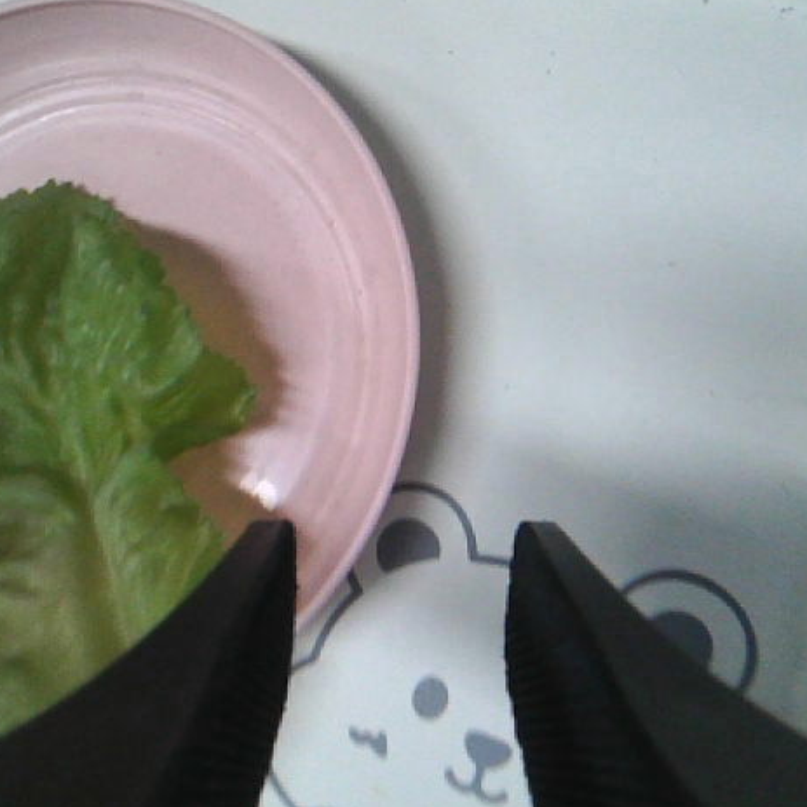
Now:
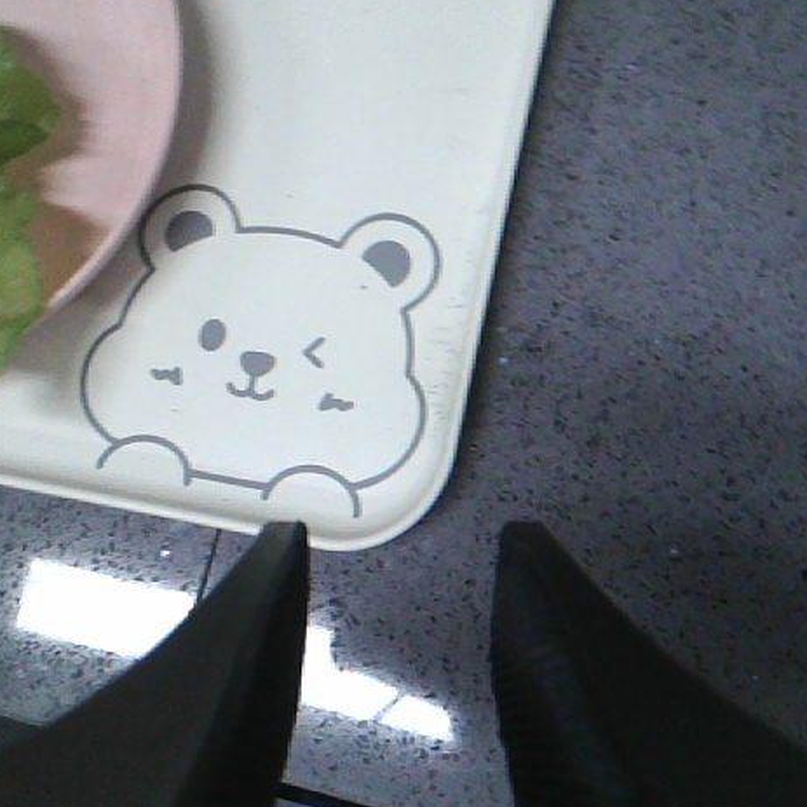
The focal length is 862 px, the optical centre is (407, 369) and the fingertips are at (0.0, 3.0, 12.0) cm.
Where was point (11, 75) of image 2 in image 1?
[197, 363]
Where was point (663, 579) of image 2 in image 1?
out of view
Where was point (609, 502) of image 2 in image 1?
out of view
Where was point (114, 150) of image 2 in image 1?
[320, 427]
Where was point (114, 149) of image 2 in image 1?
[320, 424]
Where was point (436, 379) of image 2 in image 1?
out of view
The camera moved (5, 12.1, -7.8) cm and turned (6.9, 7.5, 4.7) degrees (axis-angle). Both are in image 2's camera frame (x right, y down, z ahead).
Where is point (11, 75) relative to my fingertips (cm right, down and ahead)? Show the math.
In image 1: (197, 363)
Lens distortion: small
With the camera's turn undone = (197, 363) rotated by (-6.9, -7.5, -4.7) degrees = (75, 492)
Disparity in y = 492 - 75 = 417 px
Pixels from centre = 492 - 369 = 123 px
Depth = (focal length · move down - pixels from centre · move ahead) / disparity = (862 · 12.1 - 123 · (-7.8)) / 417 = (10430.2 - (-959.4)) / 417 = 11389.6 / 417 = 27.3 cm
Right of the camera ≈ -12.4 cm
Down from the camera ≈ -9.2 cm
Offset = (right, down, depth) - fingertips = (-12.4, -9.2, 27.3) - (0.0, 3.0, 12.0) = (-12.4, -12.2, 15.3) cm
Would closing now pinch that exact spot? no
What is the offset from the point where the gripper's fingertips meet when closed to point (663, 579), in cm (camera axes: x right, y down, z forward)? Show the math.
In image 1: out of view, so can't triangulate
Depth ≈ 25.7 cm
Right of the camera = (x - centre x) · depth / focal length = (663 - 407) · 25.7 / 862 = 7.6 cm
Down from the camera = (y - centre y) · depth / focal length = (579 - 369) · 25.7 / 862 = 6.3 cm
Offset = (right, down, depth) - fingertips = (7.6, 6.3, 25.7) - (0.0, 3.0, 12.0) = (7.6, 3.3, 13.7) cm
Would closing now pinch that exact spot? no
